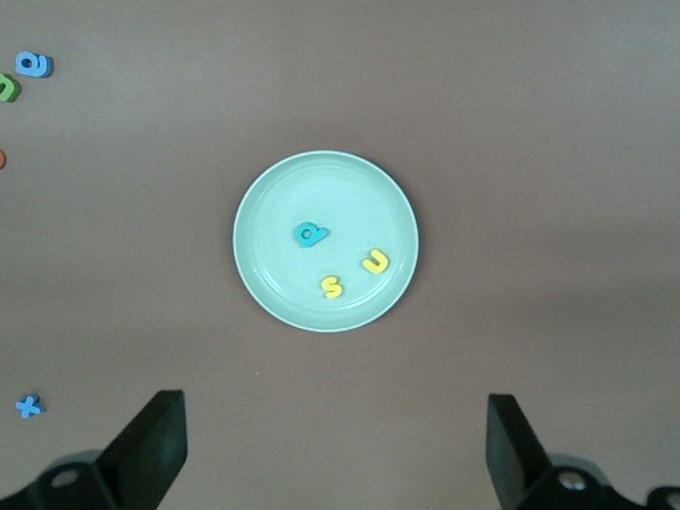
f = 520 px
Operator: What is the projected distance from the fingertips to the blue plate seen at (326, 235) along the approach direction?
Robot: ~407 millimeters.
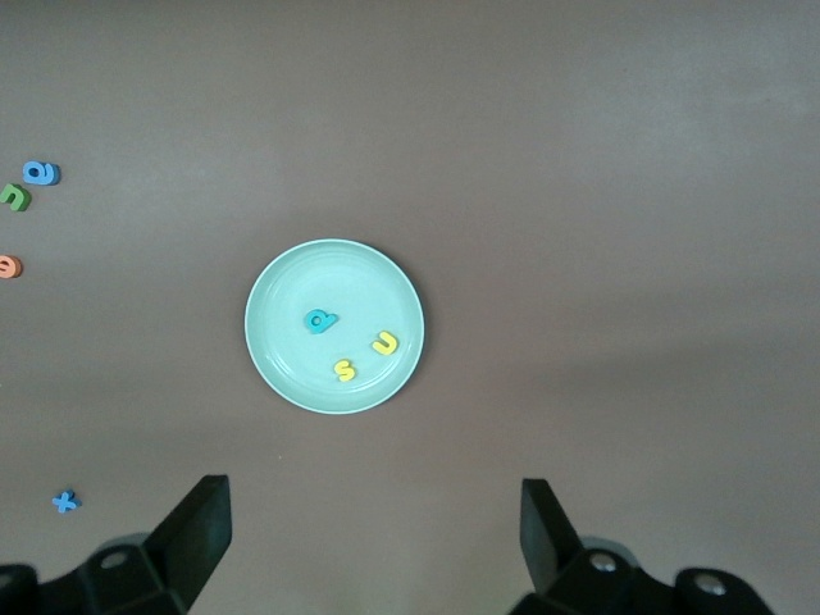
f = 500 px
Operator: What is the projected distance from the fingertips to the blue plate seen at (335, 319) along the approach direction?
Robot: ~404 millimeters.
